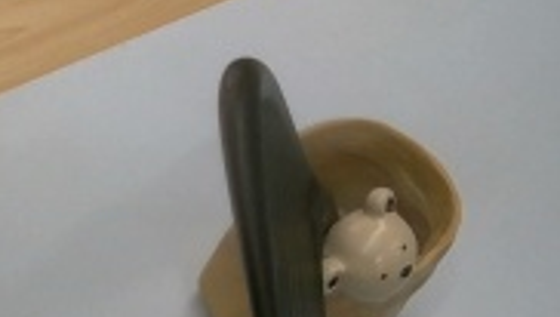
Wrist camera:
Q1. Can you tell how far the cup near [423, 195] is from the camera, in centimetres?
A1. Looks like 25.8 centimetres.

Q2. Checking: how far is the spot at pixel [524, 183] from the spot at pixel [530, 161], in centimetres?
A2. Just about 1.9 centimetres.

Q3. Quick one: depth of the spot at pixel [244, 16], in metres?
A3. Roughly 0.401 metres from the viewpoint.

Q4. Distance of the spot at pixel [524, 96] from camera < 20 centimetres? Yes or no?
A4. No

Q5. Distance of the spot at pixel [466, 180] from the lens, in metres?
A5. Estimated at 0.366 metres.

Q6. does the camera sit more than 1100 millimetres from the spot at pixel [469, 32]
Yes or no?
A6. No

